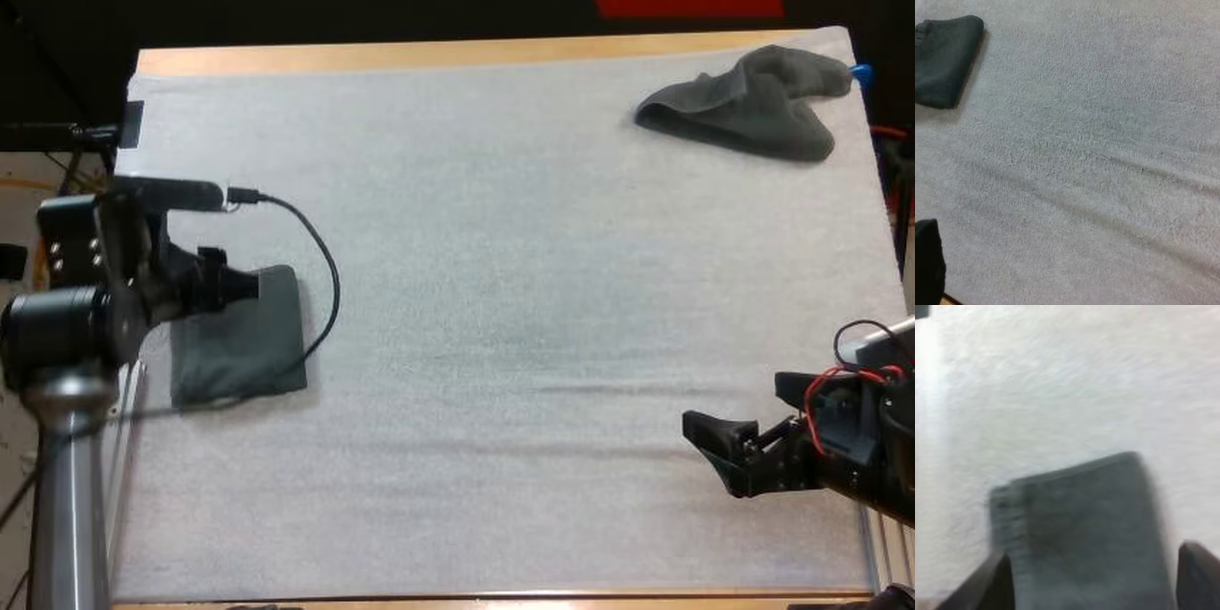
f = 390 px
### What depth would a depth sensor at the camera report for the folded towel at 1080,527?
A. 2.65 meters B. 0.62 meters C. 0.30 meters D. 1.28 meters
C

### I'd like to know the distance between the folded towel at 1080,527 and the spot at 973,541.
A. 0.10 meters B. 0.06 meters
A

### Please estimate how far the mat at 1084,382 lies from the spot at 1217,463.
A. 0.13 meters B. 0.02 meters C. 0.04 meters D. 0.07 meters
A

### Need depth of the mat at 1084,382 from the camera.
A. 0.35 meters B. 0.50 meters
A

